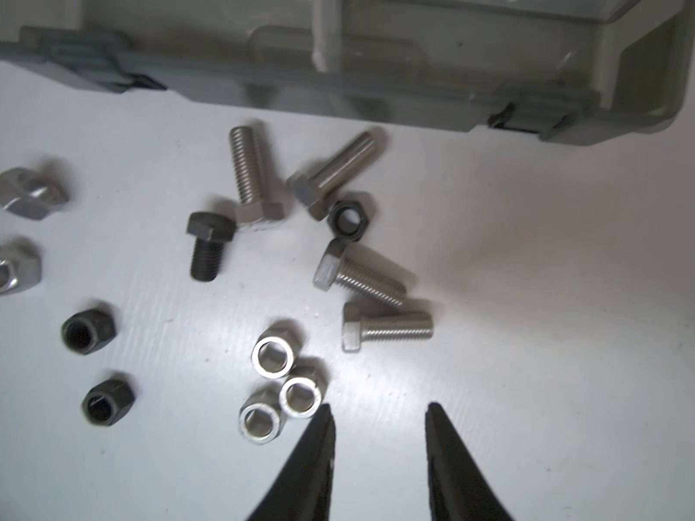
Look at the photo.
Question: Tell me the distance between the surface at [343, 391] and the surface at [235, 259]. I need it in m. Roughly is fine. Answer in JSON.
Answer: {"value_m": 0.10}

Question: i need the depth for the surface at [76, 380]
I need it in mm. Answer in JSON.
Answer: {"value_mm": 194}

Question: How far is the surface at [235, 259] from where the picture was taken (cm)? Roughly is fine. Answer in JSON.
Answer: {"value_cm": 18}

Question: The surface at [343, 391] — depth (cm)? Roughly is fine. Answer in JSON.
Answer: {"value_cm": 18}

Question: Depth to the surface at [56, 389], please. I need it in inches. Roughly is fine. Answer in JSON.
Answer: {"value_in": 8}

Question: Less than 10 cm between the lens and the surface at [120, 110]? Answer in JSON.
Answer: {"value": false}

